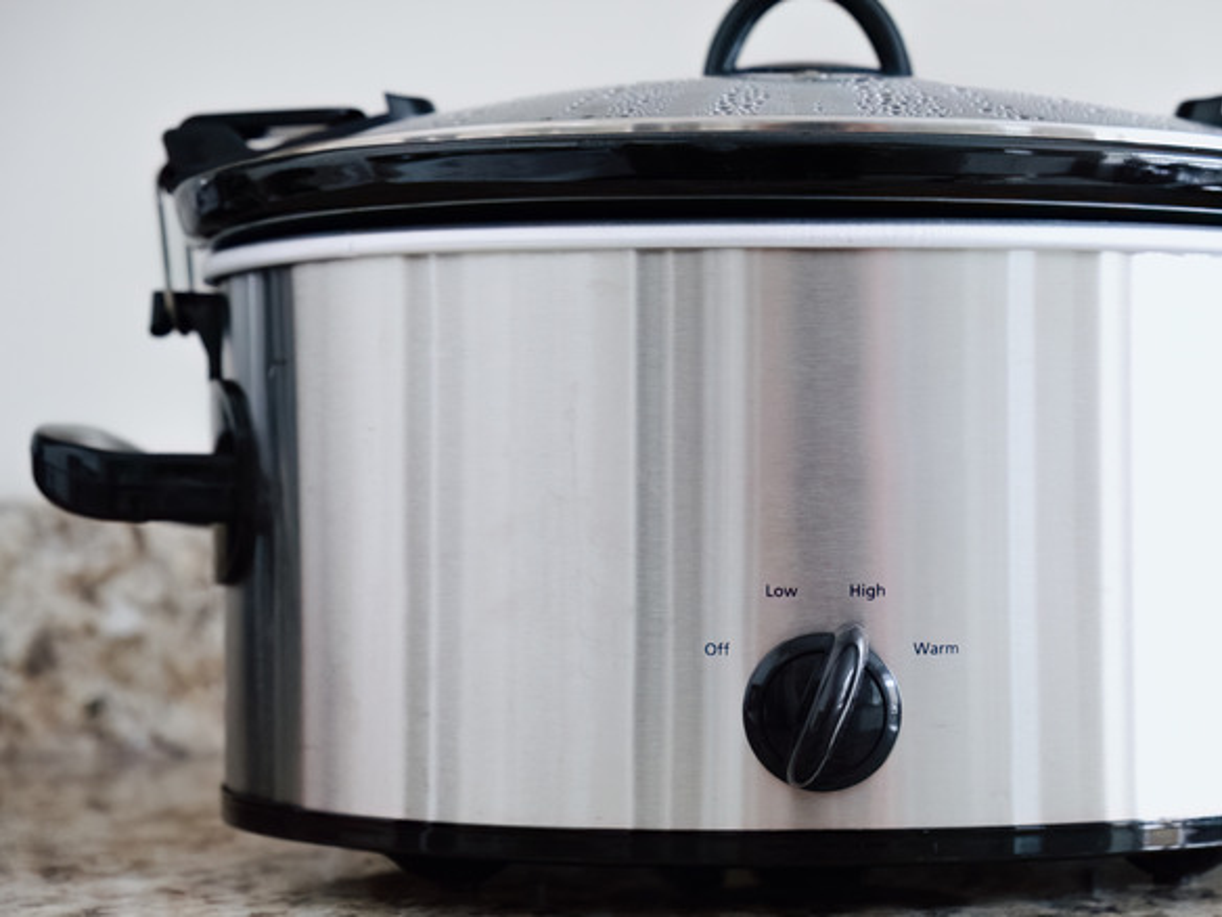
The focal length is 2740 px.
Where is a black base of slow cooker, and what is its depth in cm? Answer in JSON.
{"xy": [800, 844], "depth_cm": 73.9}
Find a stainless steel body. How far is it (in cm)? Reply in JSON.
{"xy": [808, 493], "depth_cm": 73.8}
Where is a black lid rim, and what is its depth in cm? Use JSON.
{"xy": [787, 183], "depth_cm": 73.7}
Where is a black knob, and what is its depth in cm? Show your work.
Pixel: (823, 710)
Edge pixels: (787, 781), (863, 631)
Size in the image = √((863 - 787)² + (781 - 631)²) = 168 px
True size ≈ 4.5 cm
Distance from the camera = focal length · true size / size in the image = 2740 · 4.5 / 168 = 73.4 cm
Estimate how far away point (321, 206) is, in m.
0.780
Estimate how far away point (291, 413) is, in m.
0.793
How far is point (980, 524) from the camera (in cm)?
74.5
